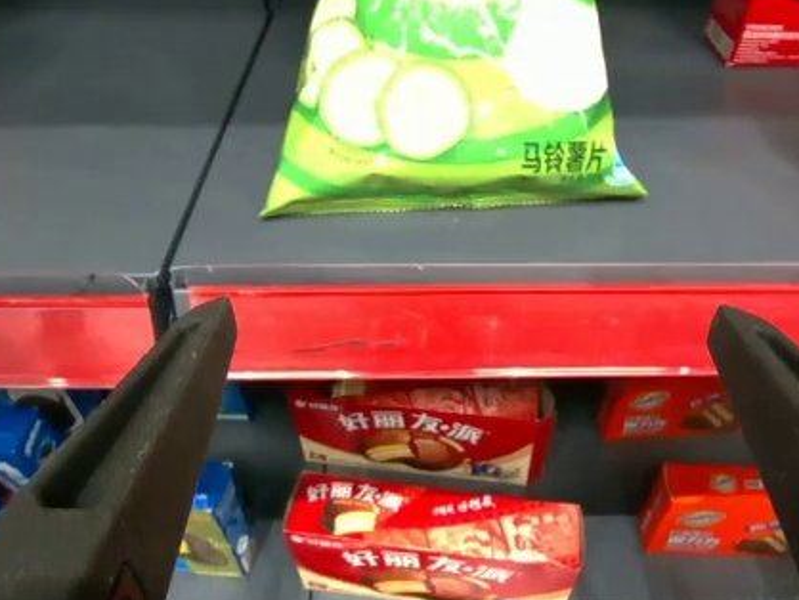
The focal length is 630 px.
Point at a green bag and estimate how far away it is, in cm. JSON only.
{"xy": [436, 92], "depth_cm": 26.0}
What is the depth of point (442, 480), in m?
0.661
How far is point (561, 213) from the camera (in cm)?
29.1
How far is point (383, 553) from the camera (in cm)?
51.5
